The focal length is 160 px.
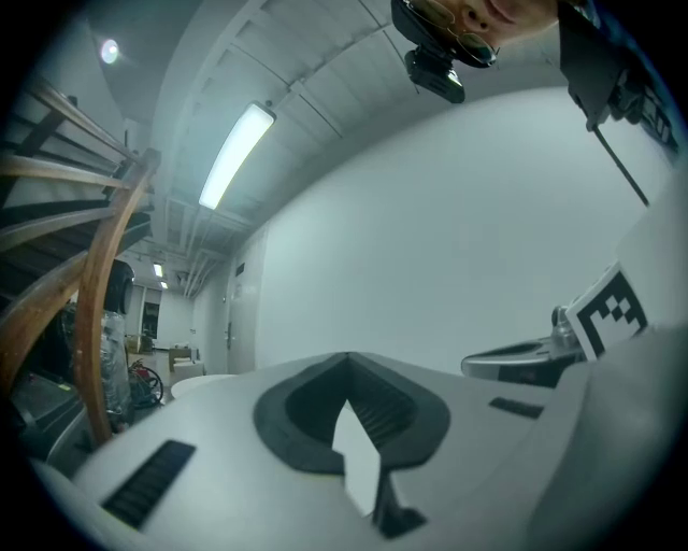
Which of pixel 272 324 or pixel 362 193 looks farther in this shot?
pixel 272 324

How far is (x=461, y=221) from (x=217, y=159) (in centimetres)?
106.6

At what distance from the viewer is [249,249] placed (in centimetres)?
117.2

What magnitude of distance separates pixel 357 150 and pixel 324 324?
782 millimetres

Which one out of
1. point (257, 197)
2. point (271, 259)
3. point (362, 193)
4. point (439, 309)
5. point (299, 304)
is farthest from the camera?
point (257, 197)

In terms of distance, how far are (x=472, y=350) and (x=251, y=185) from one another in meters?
1.474

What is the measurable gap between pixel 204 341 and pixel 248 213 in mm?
2047

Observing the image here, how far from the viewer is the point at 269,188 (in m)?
1.070

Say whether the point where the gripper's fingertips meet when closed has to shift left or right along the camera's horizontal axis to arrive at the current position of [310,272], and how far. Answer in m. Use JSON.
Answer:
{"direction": "left", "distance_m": 0.150}

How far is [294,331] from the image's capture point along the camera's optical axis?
2.153 feet

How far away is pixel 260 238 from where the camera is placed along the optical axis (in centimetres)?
107.1

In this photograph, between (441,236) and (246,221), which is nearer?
(441,236)

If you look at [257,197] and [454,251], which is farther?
[257,197]

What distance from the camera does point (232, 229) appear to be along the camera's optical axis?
1374 mm

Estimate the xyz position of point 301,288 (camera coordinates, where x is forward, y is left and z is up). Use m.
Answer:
(0.681, 0.183, -0.058)

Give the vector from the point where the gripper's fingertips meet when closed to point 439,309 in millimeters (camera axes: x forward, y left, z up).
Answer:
(247, -223, -29)

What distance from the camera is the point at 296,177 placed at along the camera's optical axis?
95.2 cm

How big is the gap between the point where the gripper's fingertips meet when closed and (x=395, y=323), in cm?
34.3

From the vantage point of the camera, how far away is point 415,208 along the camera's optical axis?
441 mm

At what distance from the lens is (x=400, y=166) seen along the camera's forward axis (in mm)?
494

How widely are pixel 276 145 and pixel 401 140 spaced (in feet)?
2.344

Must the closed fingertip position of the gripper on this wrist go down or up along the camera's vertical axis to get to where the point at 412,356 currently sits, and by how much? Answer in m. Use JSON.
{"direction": "down", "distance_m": 0.154}

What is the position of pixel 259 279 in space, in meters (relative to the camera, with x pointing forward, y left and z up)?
(0.951, 0.532, -0.023)

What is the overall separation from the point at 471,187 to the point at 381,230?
0.971ft

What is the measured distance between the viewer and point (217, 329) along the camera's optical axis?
142.9 centimetres

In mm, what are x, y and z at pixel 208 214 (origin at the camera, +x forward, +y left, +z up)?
(1017, 1079, 484)

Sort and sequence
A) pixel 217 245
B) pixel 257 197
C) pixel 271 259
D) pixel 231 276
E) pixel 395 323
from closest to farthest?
pixel 395 323 < pixel 271 259 < pixel 257 197 < pixel 231 276 < pixel 217 245
